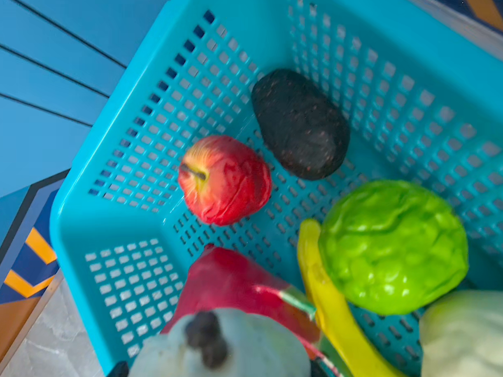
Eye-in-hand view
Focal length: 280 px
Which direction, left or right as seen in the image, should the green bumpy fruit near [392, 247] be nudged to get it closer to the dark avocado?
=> left
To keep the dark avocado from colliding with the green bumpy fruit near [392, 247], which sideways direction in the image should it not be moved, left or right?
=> right
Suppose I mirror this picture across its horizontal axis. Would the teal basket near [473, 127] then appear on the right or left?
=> right
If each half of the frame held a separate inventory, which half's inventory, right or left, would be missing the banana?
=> left
